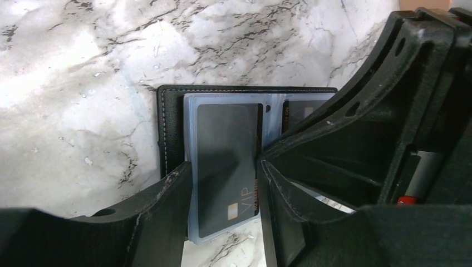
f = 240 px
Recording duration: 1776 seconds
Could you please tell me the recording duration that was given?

The recording duration given is 1776 seconds.

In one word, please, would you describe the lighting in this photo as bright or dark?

Bright

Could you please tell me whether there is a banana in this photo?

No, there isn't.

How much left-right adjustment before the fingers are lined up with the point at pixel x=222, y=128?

Left 3 millimeters

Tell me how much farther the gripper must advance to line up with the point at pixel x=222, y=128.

22 millimeters

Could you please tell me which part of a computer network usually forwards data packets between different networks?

A router.

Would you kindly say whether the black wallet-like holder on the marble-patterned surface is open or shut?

The holder is lying open.

